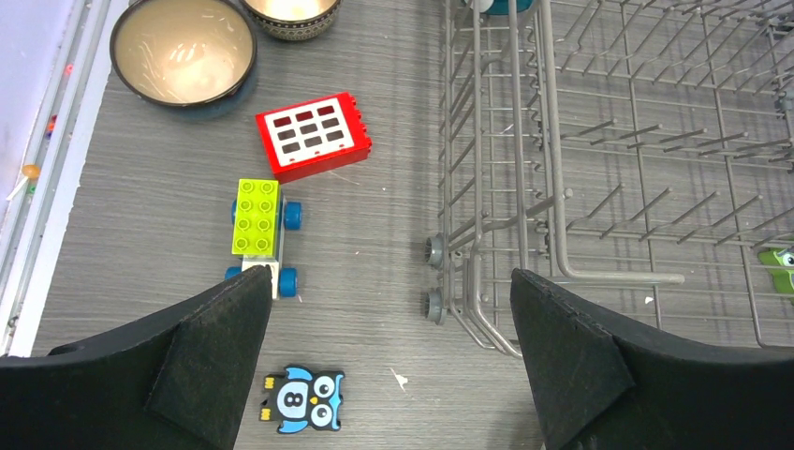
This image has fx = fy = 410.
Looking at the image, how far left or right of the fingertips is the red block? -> Maybe 3.1 inches left.
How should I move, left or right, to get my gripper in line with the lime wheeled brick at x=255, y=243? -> Left, no doubt.
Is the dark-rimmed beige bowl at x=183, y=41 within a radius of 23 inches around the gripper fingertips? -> yes
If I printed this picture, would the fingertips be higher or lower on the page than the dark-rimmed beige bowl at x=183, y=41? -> The fingertips are lower in the picture.
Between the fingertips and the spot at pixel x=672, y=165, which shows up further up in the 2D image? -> The spot at pixel x=672, y=165 is further up in the 2D image.
